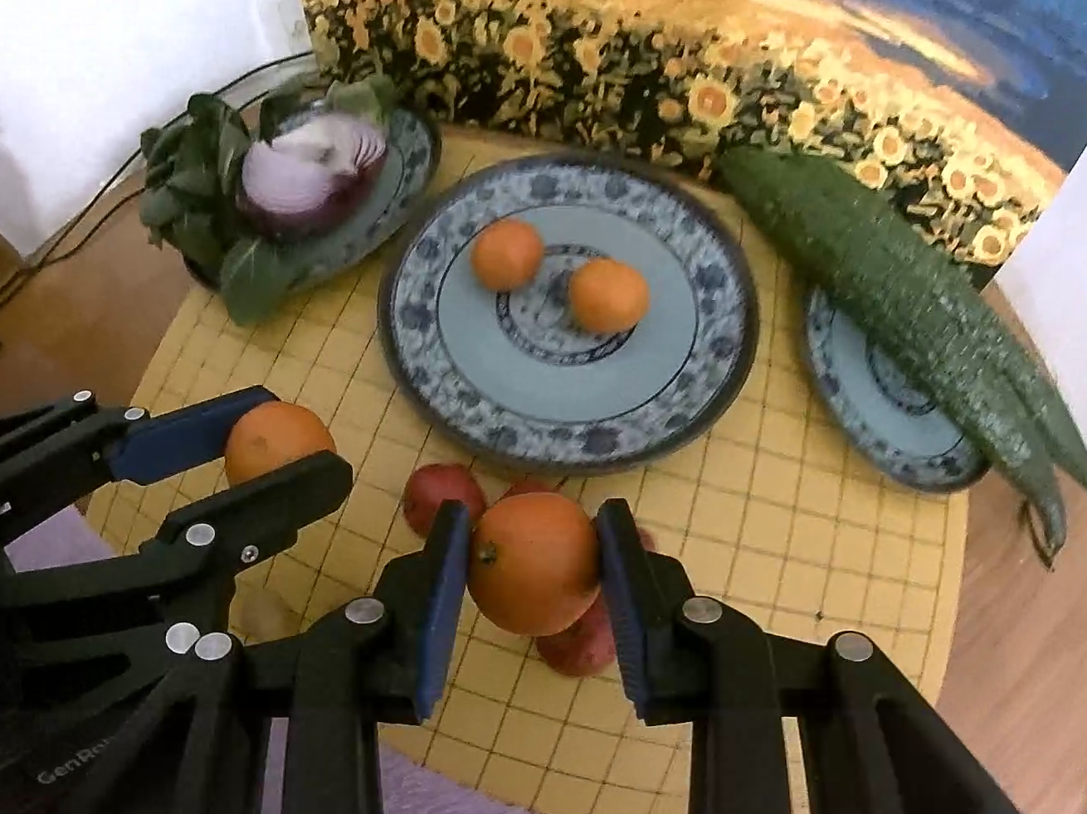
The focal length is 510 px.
**Which is larger in real life: the small plate near (524, 390) or the orange near (607, 292)?**
The small plate

**How must the small plate near (524, 390) translate in the camera frame (left/right, up/down, forward/back) to arrive where the orange near (607, 292) is?**
Right by 0.035 m, up by 0.041 m and back by 0.012 m

